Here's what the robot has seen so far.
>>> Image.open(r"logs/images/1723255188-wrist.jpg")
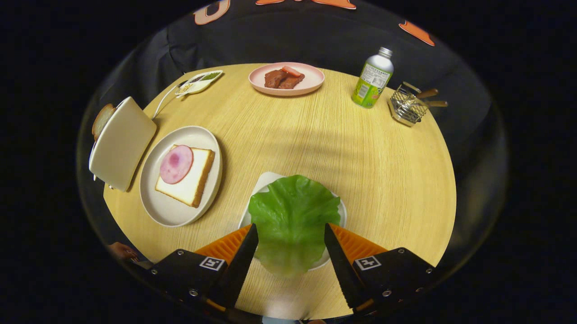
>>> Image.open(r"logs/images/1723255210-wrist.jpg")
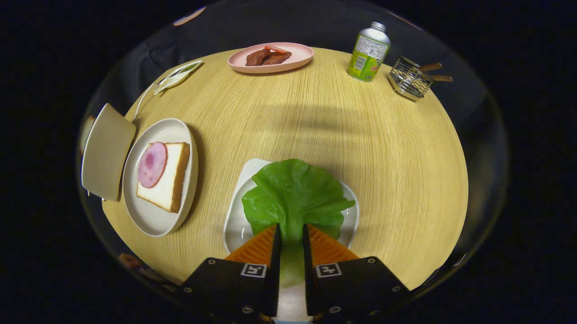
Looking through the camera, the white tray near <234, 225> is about 15.1 cm away.
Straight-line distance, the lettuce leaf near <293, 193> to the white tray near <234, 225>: 8.4 cm.
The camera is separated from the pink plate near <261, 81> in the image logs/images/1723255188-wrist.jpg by 33.8 cm.
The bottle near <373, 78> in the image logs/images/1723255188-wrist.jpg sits 21.7 cm from the camera.
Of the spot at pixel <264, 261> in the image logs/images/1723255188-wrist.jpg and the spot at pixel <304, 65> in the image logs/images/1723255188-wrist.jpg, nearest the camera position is the spot at pixel <264, 261> in the image logs/images/1723255188-wrist.jpg.
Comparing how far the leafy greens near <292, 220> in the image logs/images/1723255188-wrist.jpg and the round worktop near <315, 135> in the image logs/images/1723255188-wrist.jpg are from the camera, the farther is the round worktop.
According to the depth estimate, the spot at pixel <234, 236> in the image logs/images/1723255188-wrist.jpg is 11.4 cm from the camera.
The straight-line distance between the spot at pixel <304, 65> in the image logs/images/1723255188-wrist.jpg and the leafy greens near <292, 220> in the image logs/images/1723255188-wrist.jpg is 48.8 cm.
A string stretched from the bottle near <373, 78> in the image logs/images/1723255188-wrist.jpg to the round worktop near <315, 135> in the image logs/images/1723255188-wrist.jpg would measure 19.7 cm.
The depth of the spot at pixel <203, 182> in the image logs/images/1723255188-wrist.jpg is 20.5 cm.
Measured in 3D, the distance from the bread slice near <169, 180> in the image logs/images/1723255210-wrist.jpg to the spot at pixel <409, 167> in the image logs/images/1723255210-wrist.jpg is 34.3 cm.
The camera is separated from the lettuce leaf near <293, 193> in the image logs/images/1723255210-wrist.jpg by 14.3 cm.
